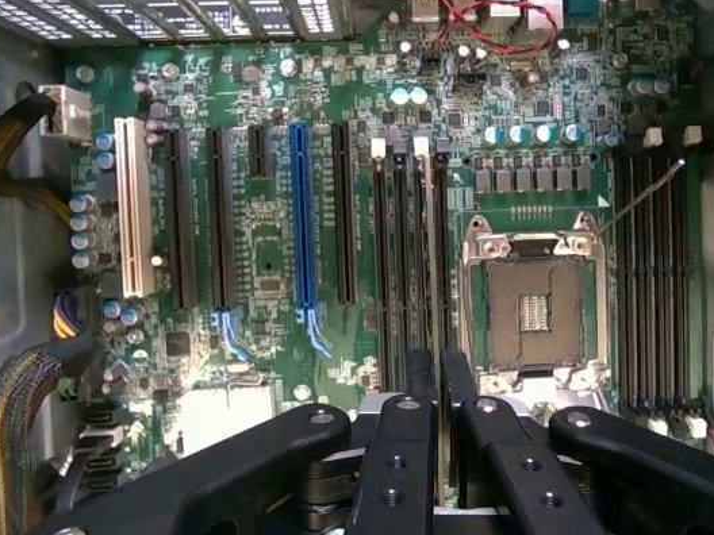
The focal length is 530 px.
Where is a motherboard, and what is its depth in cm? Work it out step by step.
Pixel: (275, 251)
Edges: (78, 271), (697, 195)
Span in pixels = sqrt((697 - 78)^2 + (271 - 195)^2) = 624 px
True span: about 32.4 cm
Depth = focal length * true span / span in pixels = 530 * 32.4 / 624 = 27.5 cm
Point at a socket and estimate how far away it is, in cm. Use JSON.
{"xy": [534, 310], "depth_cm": 27.7}
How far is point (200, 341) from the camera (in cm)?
27.2
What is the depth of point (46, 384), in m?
0.195
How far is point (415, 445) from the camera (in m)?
0.093
